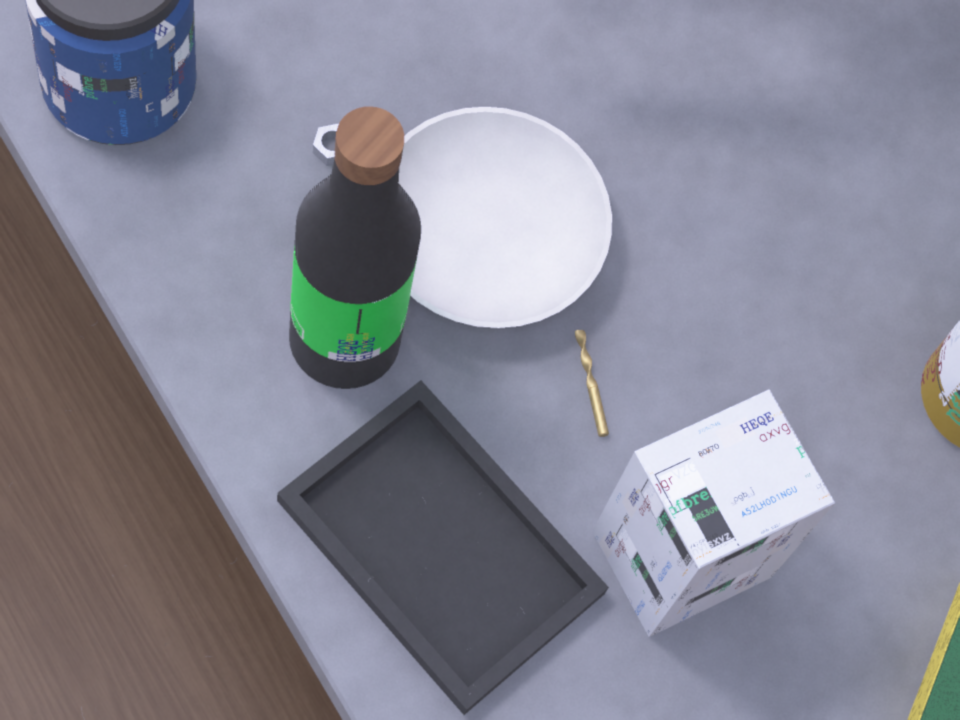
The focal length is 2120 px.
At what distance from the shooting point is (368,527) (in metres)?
1.098

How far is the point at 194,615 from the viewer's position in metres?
1.872

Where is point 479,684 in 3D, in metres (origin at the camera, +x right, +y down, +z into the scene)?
(0.000, 0.162, 1.062)

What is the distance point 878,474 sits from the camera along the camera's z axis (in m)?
1.142

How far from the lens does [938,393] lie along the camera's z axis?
3.710ft

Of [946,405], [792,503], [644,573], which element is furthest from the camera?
[946,405]

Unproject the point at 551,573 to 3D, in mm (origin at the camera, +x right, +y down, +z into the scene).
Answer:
(37, 111, 1099)

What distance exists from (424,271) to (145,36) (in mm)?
197

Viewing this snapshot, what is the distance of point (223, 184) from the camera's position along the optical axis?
1.164m

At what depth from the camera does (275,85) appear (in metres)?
1.190

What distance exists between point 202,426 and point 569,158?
248 millimetres

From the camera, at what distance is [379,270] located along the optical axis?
995mm

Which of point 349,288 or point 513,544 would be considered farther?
point 513,544

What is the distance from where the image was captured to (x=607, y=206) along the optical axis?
1148mm

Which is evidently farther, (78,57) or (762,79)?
(762,79)

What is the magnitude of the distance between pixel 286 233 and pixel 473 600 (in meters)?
0.228

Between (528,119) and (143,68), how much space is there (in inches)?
8.38

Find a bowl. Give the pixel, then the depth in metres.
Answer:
[503, 216], 1.170 metres
